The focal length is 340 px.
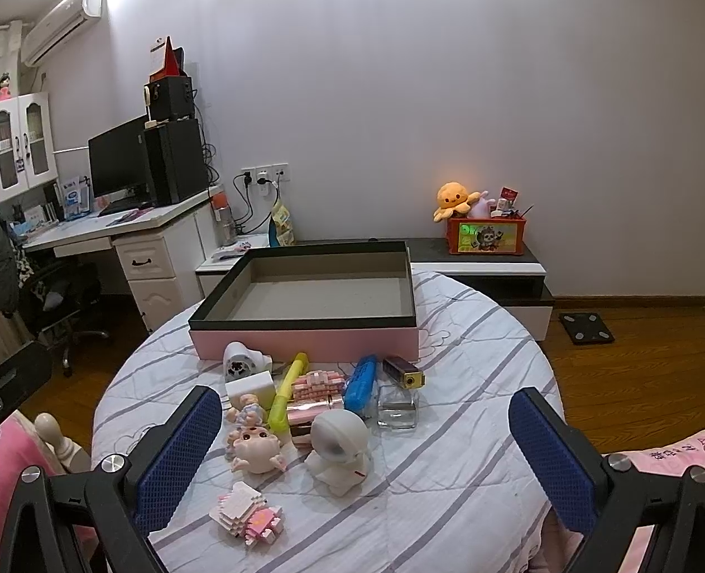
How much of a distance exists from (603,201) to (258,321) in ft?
5.615

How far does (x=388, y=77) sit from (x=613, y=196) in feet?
4.033

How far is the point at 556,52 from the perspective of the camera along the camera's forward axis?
1073mm

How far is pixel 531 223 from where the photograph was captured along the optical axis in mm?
1465

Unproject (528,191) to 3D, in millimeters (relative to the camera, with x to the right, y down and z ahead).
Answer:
(810, -441, 1401)

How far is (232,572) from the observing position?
0.174 meters

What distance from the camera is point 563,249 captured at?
1.490 m

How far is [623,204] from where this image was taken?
1.313 metres

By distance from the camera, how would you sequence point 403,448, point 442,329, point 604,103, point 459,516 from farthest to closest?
1. point 604,103
2. point 442,329
3. point 403,448
4. point 459,516

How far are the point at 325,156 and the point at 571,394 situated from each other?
1.443 metres

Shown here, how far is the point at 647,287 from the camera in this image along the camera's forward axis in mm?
1471

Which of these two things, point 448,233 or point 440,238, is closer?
point 448,233

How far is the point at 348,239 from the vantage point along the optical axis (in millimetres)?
1641

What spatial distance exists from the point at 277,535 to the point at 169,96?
5.087 feet

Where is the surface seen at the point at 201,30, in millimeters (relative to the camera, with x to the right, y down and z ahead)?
(-751, -1258, 1228)

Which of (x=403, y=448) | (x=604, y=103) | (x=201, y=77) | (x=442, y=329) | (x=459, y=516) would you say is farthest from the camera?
(x=201, y=77)

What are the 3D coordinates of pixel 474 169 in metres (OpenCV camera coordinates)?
(0.539, -0.522, 1.403)

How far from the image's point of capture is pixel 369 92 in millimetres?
1316

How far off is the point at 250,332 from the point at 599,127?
170.3 centimetres

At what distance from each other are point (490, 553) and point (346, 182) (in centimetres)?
150.4

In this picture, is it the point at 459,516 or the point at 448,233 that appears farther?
the point at 448,233

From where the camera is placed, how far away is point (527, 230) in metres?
1.485
